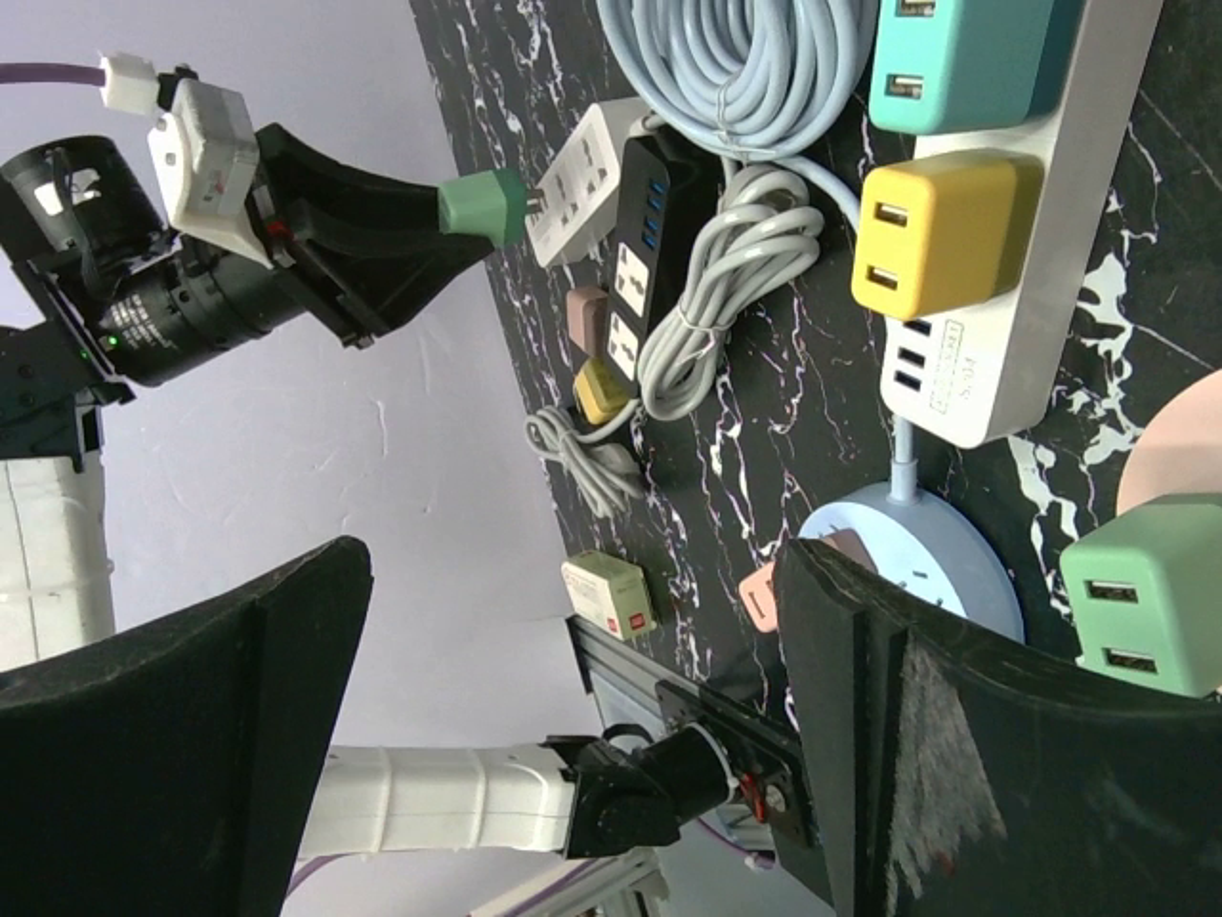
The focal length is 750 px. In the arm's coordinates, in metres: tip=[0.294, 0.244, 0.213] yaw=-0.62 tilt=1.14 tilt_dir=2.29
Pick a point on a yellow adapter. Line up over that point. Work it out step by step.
Yellow adapter: pixel (938, 230)
Going straight down, the gripper lands at: (1173, 348)
Error right in the image: about -0.035 m
Error up in the image: about 0.034 m
Image right, in the arm's axes = (cos(yaw), sin(yaw)) = (cos(-0.62), sin(-0.62)) = (0.814, -0.581)
Image up, in the arm's axes = (-sin(yaw), cos(yaw)) = (0.581, 0.814)
Move = error right * image right + error up * image up = -0.035 * (0.814, -0.581) + 0.034 * (0.581, 0.814) = (-0.009, 0.048) m
Goal = tip + move = (0.294, 0.244) + (-0.009, 0.048) = (0.285, 0.292) m
Length of the move = sqrt((-0.009)^2 + 0.048^2) = 0.049 m
Already lined up (within 0.02 m)? 0.049 >= 0.02, so no
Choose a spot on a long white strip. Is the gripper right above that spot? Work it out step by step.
Long white strip: pixel (1024, 327)
Going straight down, the gripper lands at: (1173, 348)
Error right in the image: about -0.031 m
Error up in the image: about -0.003 m
Image right, in the arm's axes = (cos(yaw), sin(yaw)) = (cos(-0.62), sin(-0.62)) = (0.814, -0.581)
Image up, in the arm's axes = (-sin(yaw), cos(yaw)) = (0.581, 0.814)
Move = error right * image right + error up * image up = -0.031 * (0.814, -0.581) + (-0.003) * (0.581, 0.814) = (-0.027, 0.016) m
Goal = tip + move = (0.294, 0.244) + (-0.027, 0.016) = (0.267, 0.260) m
Length of the move = sqrt((-0.027)^2 + 0.016^2) = 0.031 m
Lined up (within 0.02 m)? 0.031 >= 0.02, so no
